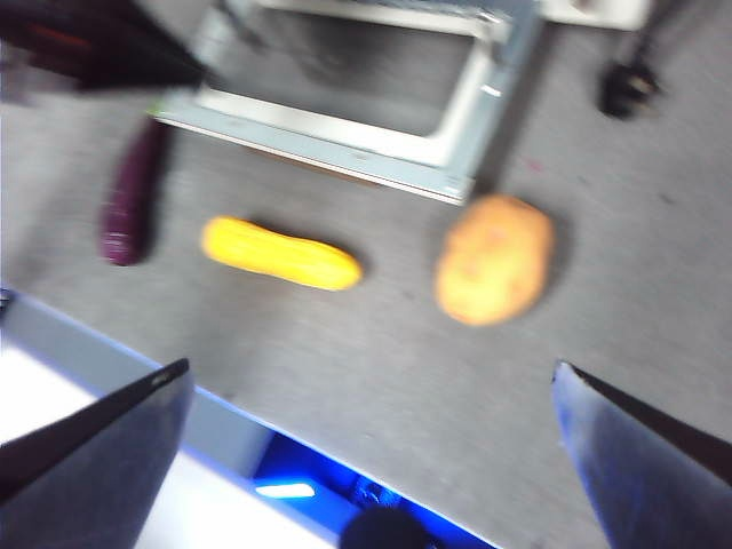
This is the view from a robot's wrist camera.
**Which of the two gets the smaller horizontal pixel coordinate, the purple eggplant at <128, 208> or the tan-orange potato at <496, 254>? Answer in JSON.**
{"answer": "the purple eggplant"}

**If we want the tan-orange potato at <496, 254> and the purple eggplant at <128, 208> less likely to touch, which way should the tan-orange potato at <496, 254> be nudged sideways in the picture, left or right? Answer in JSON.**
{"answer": "right"}

